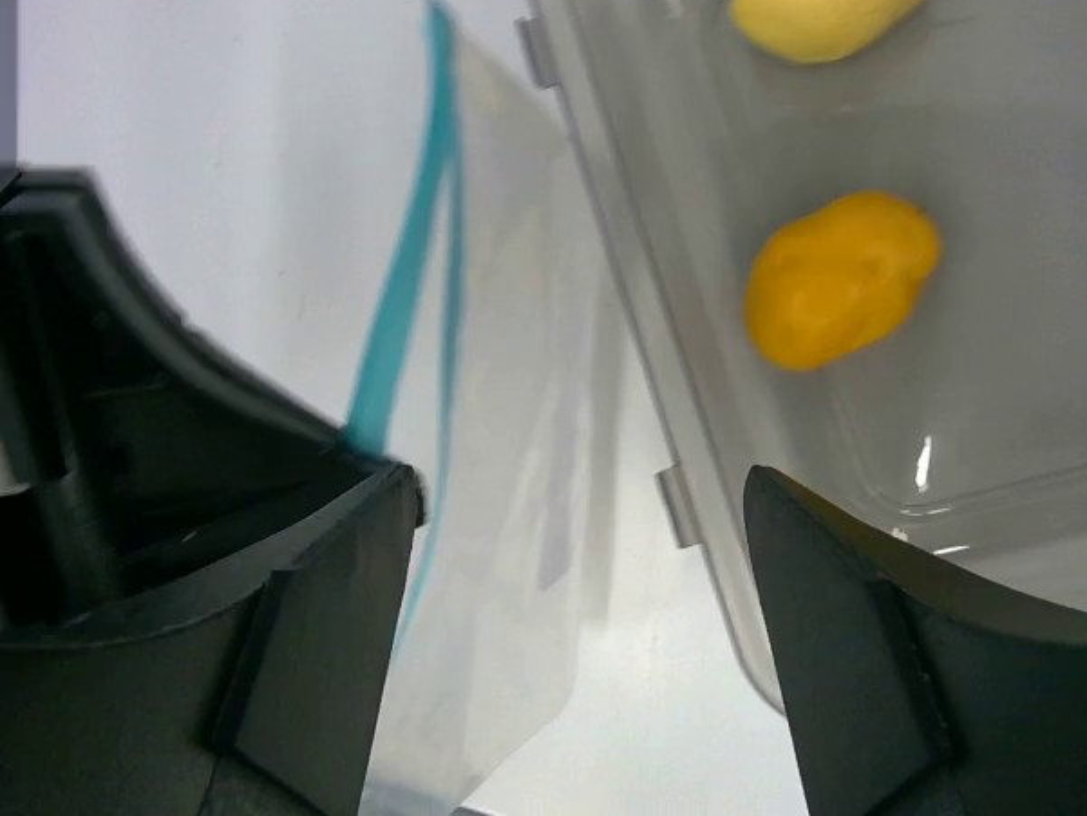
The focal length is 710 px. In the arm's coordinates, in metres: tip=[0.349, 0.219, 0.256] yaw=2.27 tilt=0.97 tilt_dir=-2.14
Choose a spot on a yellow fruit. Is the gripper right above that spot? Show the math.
Yellow fruit: pixel (838, 277)
Spot straight below the gripper: (771, 438)
Gap right in the image: about 0.039 m
Gap up in the image: about 0.072 m
Image right, in the arm's axes = (cos(yaw), sin(yaw)) = (cos(2.27), sin(2.27)) = (-0.644, 0.765)
Image up, in the arm's axes = (-sin(yaw), cos(yaw)) = (-0.765, -0.644)
Move = gap right * image right + gap up * image up = 0.039 * (-0.644, 0.765) + 0.072 * (-0.765, -0.644) = (-0.080, -0.017) m
Target = tip + move = (0.349, 0.219) + (-0.080, -0.017) = (0.269, 0.202) m
Distance to move = sqrt((-0.080)^2 + (-0.017)^2) = 0.082 m
Lined up (within 0.02 m)? 0.082 >= 0.02, so no
